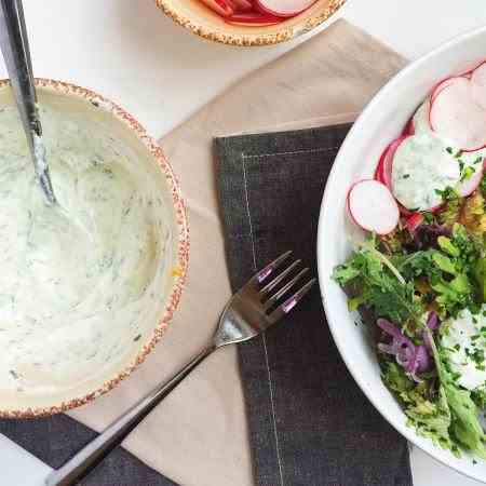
Q1. Can you tell how far the sliced radish located at (x=373, y=206) is from the camera? Give it in millimeters. Tell me briefly.
A1. About 661 mm from the camera.

Q2. For this image, determine the depth of the creamy white dressing located at (x=423, y=171). Give it in millimeters. Tell me briefly.
A2. Approximately 658 mm.

Q3. Tell me the distance between the sliced radish located at (x=373, y=206) and the sliced red onion located at (x=404, y=349). Give it in millimeters. Tell me briefly.
A3. 79 mm

Q4. From the camera, how far is the fork tines? Give it in millimeters. Answer in a sentence.
A4. The camera is 683 mm from the fork tines.

Q5. So how far away from us is the sliced red onion located at (x=404, y=349) in this picture? Give it in millimeters. Tell me briefly.
A5. Roughly 656 mm from the viewpoint.

Q6. how far is the creamy white dressing located at (x=423, y=171) from the fork tines located at (x=282, y=286) in real life
Give it in millimeters. Answer in a sentence.
A6. My estimate is 102 mm.

Q7. Judge whether the surface at (x=312, y=416) lies more than 400 mm away from the camera.
A7. Yep

